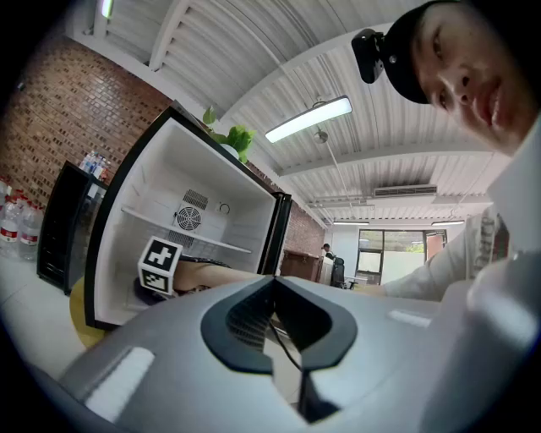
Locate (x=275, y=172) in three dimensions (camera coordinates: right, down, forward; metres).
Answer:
(0.058, -1.031, 2.949)

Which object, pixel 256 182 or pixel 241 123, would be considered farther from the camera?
pixel 241 123

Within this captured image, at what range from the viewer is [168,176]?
0.337 metres

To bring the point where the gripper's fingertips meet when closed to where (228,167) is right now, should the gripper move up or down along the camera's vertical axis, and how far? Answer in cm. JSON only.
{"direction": "up", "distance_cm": 17.7}

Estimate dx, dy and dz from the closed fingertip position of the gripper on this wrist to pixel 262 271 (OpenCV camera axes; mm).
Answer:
(-42, 120, 267)

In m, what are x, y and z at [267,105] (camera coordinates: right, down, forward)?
(-0.090, -1.648, 1.563)

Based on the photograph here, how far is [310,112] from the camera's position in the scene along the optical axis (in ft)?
3.908

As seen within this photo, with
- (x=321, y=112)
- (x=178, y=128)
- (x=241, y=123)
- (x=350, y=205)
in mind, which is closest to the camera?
(x=178, y=128)

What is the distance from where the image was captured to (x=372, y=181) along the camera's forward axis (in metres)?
2.481

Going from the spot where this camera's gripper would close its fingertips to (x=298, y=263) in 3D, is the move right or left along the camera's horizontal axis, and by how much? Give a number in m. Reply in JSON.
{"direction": "right", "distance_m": 0.271}

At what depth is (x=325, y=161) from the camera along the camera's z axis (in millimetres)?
2330

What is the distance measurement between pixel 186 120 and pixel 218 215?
0.352 meters

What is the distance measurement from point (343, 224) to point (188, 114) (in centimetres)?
512.9

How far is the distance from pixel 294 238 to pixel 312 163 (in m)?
1.980

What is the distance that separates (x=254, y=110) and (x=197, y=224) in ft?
6.951

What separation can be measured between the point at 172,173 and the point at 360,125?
2316 millimetres

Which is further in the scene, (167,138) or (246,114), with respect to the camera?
(246,114)

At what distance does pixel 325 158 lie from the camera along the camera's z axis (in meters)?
2.330

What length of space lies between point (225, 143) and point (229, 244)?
1.241 feet

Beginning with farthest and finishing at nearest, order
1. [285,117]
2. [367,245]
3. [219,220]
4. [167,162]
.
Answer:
[367,245]
[285,117]
[219,220]
[167,162]

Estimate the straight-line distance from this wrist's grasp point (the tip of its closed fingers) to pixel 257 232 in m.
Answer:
0.326

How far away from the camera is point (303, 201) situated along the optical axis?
3919mm

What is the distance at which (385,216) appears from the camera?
11.587 feet

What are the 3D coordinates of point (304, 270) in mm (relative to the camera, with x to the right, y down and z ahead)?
(335, 592, 1294)

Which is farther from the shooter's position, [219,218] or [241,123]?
[241,123]

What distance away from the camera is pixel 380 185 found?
249.3 centimetres

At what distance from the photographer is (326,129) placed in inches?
68.12
